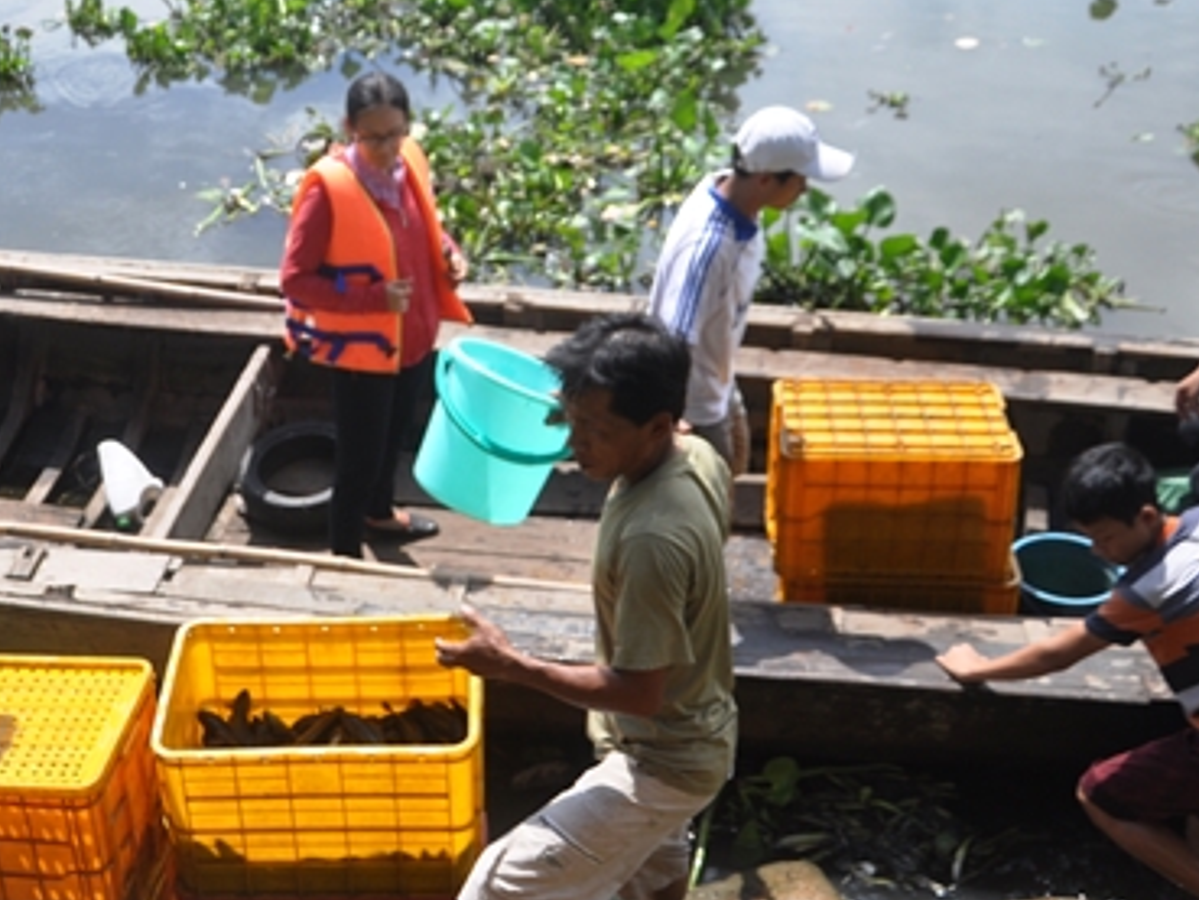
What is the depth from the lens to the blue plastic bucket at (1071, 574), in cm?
438.3
